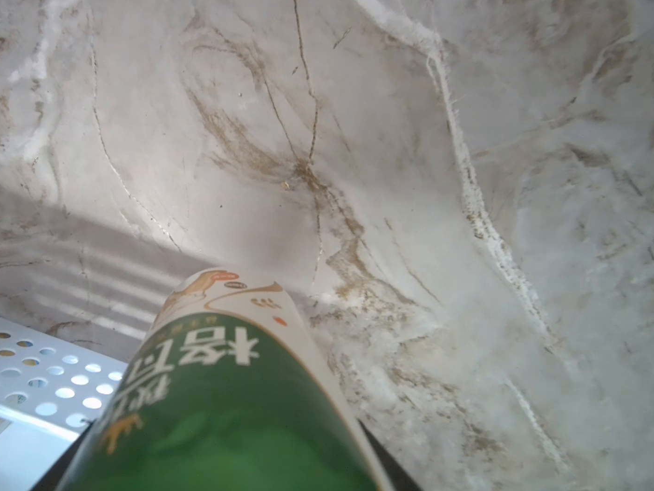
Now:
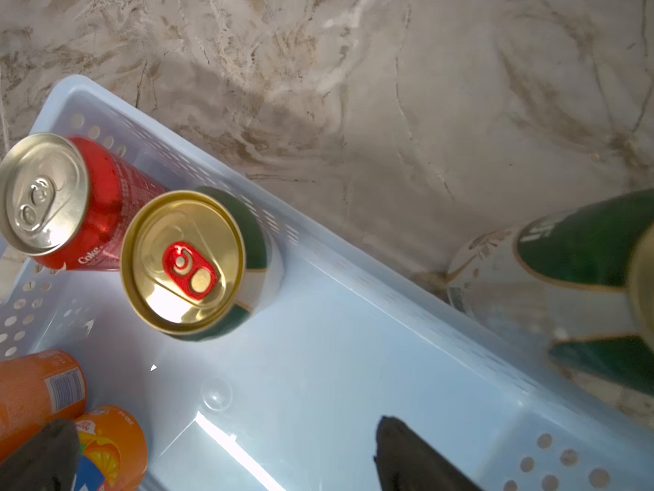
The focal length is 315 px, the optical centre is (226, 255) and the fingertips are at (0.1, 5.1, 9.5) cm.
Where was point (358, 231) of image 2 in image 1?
[105, 302]
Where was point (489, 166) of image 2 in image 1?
[203, 211]
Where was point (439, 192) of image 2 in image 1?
[167, 246]
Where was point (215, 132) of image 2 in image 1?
out of view
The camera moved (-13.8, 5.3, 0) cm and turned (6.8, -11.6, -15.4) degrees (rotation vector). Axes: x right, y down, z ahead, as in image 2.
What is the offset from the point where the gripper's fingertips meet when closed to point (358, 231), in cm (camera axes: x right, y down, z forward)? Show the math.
Same point in image 1: (105, 302)
Lens distortion: small
Corrected for the turn = (105, 302) rotated by (-6.8, 11.6, 15.4) degrees = (159, 312)
Parallax in x = 159 − 358 = -199 px
Pixels from centre = 159 − 226 = -67 px
Depth = (focal length × move right − pixels from centre × move ahead) ÷ parallax = (315 × (-13.8) − (-67) × 0) ÷ (-199) = (-4347 − 0) ÷ (-199) = -4347 ÷ (-199) = 21.8 cm
Right of the camera ≈ 9.2 cm
Down from the camera ≈ -1.5 cm
From the fingertips = (right, down, depth) − fingertips = (9.2, -1.5, 21.8) − (0.1, 5.1, 9.5) = (9.1, -6.6, 12.3) cm
Would the fingertips close on that exact spot? no
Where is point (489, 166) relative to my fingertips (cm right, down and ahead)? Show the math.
Same point in image 1: (203, 211)
Lens distortion: small
Corrected for the turn = (203, 211) rotated by (-6.8, 11.6, 15.4) degrees = (274, 252)
Parallax in x = 274 − 489 = -215 px
Pixels from centre = 274 − 226 = 48 px
Depth = (focal length × move right − pixels from centre × move ahead) ÷ parallax = (315 × (-13.8) − 48 × 0) ÷ (-215) = (-4347 − 0) ÷ (-215) = -4347 ÷ (-215) = 20.2 cm
Right of the camera ≈ 16.9 cm
Down from the camera ≈ -5.3 cm
From the fingertips = (right, down, depth) − fingertips = (16.9, -5.3, 20.2) − (0.1, 5.1, 9.5) = (16.8, -10.4, 10.7) cm
Would the fingertips close on that exact spot? no
